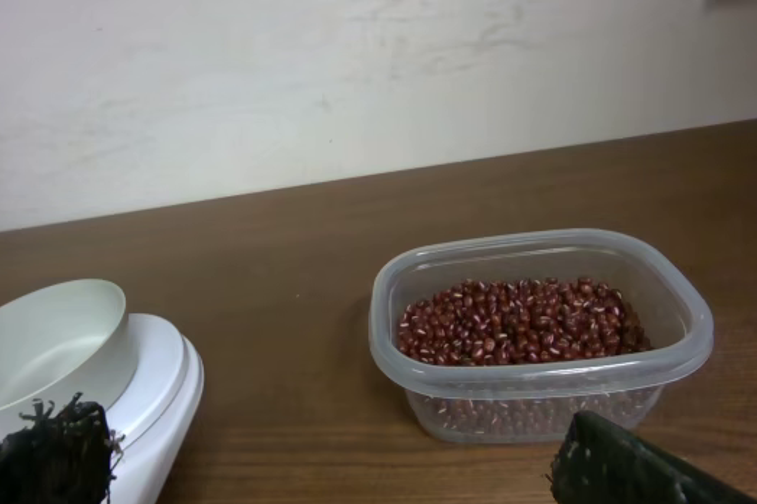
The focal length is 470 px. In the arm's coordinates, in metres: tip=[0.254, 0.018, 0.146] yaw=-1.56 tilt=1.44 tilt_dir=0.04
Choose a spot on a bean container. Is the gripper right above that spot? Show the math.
Bean container: pixel (510, 403)
Where the gripper would land: below the picture
Gap right in the picture ≈ 0.059 m
Gap up in the picture ≈ 0.088 m
Picture right, in the arm's axes = (cos(yaw), sin(yaw)) = (cos(-1.56), sin(-1.56)) = (0.011, -1.000)
Picture up, in the arm's axes = (-sin(yaw), cos(yaw)) = (1.000, 0.011)
Move = gap right * picture right + gap up * picture up = 0.059 * (0.011, -1.000) + 0.088 * (1.000, 0.011) = (0.089, -0.058) m
Target = tip + move = (0.254, 0.018) + (0.089, -0.058) = (0.343, -0.040) m
Length of the move = sqrt(0.089^2 + (-0.058)^2) = 0.106 m
Lined up (within 0.02 m)? 0.106 >= 0.02, so no
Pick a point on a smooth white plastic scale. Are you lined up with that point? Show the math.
Smooth white plastic scale: pixel (150, 413)
Where the gripper would land: below the picture
Gap right in the picture ≈ -0.140 m
Gap up in the picture ≈ 0.124 m
Picture right, in the arm's axes = (cos(yaw), sin(yaw)) = (cos(-1.56), sin(-1.56)) = (0.011, -1.000)
Picture up, in the arm's axes = (-sin(yaw), cos(yaw)) = (1.000, 0.011)
Move = gap right * picture right + gap up * picture up = -0.140 * (0.011, -1.000) + 0.124 * (1.000, 0.011) = (0.122, 0.141) m
Target = tip + move = (0.254, 0.018) + (0.122, 0.141) = (0.376, 0.159) m
Length of the move = sqrt(0.122^2 + 0.141^2) = 0.186 m
Lined up (within 0.02 m)? 0.186 >= 0.02, so no
